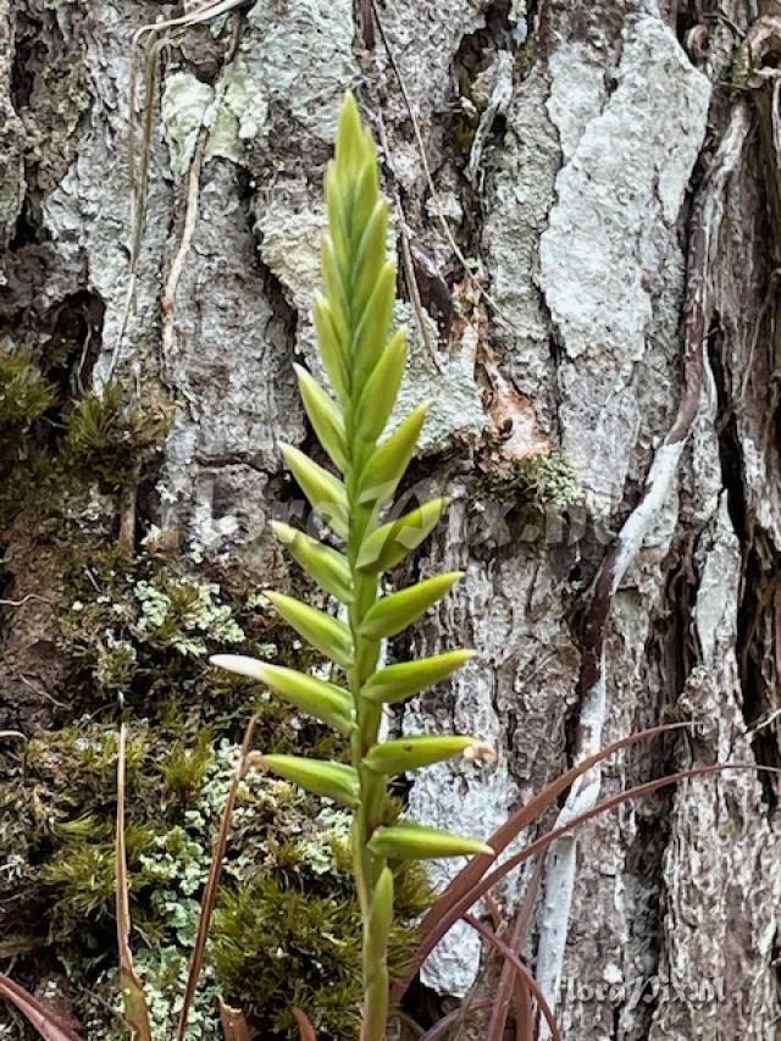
Find the depth of the pointed green bract at (295, 688).
[1] 13.5 inches
[2] 8.3 inches
[3] 22.0 inches
[1] 13.5 inches
Which one's further back, the reddish brown leaf at (500, 845) or the epiphyte plant?
[1] the reddish brown leaf
[2] the epiphyte plant
[1] the reddish brown leaf
please estimate depth for the point at (731, 273)
[1] 11.6 inches
[2] 17.0 inches
[3] 24.7 inches
[3] 24.7 inches
how far away is the point at (569, 416) from the camera in this shot
[1] 22.0 inches
[2] 10.8 inches
[1] 22.0 inches
Let me know the depth of the point at (539, 250).
[1] 39.8 inches
[2] 22.3 inches
[3] 71.1 inches
[2] 22.3 inches
Report the point-to-point distance between the pointed green bract at (295, 688) and the epiphyte plant at (366, 557).
[1] 1.3 inches
[2] 2.6 inches
[3] 5.2 inches
[4] 0.7 inches
[1] 1.3 inches
I need the actual distance from the point at (539, 250) to the reddish brown leaf at (500, 845), not the on-screen one.
[1] 17.8 inches
[2] 8.7 inches
[3] 4.3 inches
[4] 36.4 inches
[2] 8.7 inches
